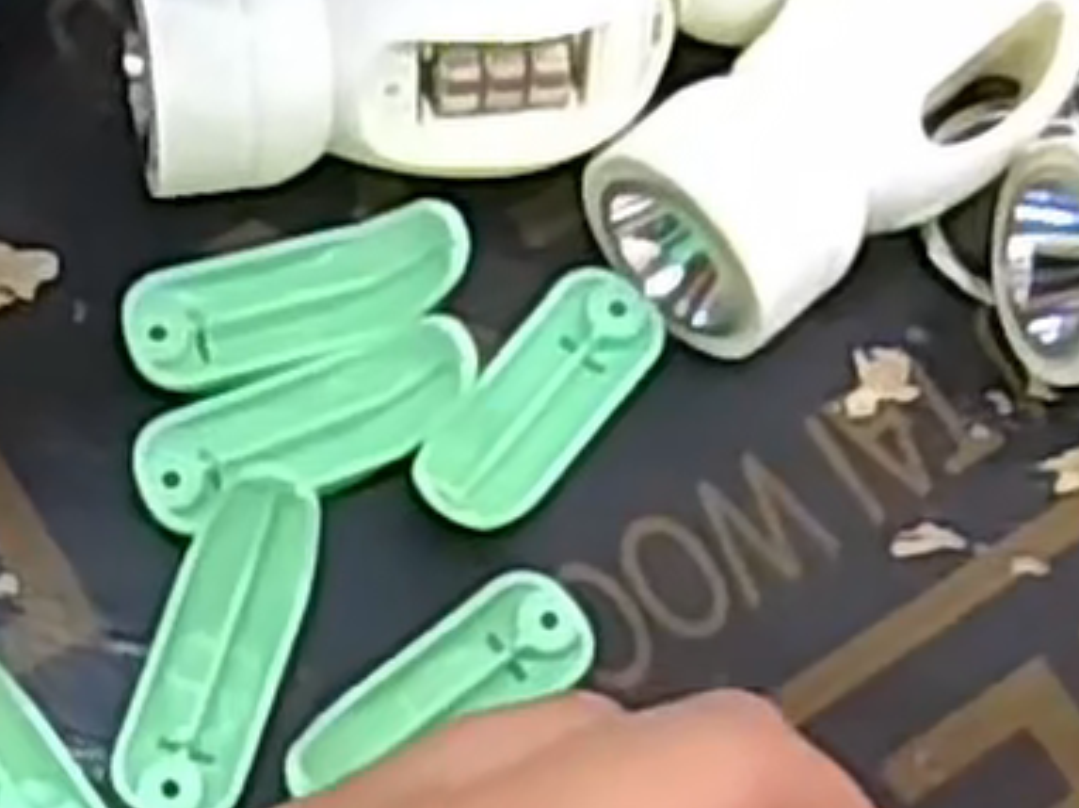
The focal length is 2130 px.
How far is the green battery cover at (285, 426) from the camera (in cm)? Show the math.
Edges: (136, 491), (479, 366)
True span ≈ 4.3 cm
Span in pixels = sqrt((479 - 136)^2 + (491 - 366)^2) = 365 px
Depth = focal length * true span / span in pixels = 2130 * 4.3 / 365 = 25.1 cm
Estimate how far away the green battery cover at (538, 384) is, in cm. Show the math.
Edges: (636, 289), (443, 519)
True span ≈ 3.6 cm
Span in pixels = sqrt((636 - 443)^2 + (519 - 289)^2) = 300 px
Depth = focal length * true span / span in pixels = 2130 * 3.6 / 300 = 25.6 cm
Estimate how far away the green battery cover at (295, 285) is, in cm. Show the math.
Edges: (123, 344), (471, 252)
True span ≈ 4.3 cm
Span in pixels = sqrt((471 - 123)^2 + (344 - 252)^2) = 360 px
Depth = focal length * true span / span in pixels = 2130 * 4.3 / 360 = 25.4 cm
